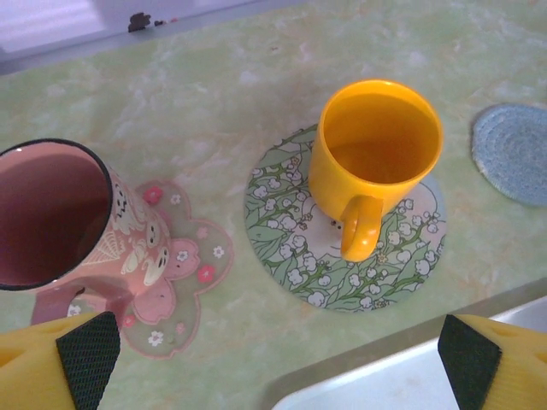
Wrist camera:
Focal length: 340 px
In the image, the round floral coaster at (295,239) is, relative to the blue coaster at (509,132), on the left.
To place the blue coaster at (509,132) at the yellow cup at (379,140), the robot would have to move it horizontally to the left in the image.
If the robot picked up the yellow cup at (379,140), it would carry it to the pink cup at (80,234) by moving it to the left in the frame.
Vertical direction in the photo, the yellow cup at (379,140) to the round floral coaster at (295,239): down.
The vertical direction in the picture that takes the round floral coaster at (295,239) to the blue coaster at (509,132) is up.
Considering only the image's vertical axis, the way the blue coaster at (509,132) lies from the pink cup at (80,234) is up.
